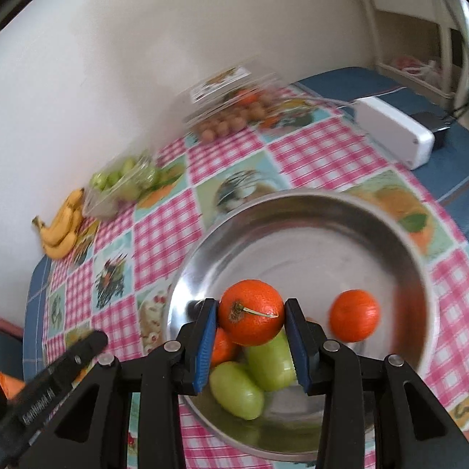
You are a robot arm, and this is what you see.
Query: To centre the steel bowl at (316, 245) in the frame, would a left or right pan of the camera help?
Result: right
Query: Does dragging the steel bowl at (316, 245) rightward take it away from the middle of the image?
Result: yes
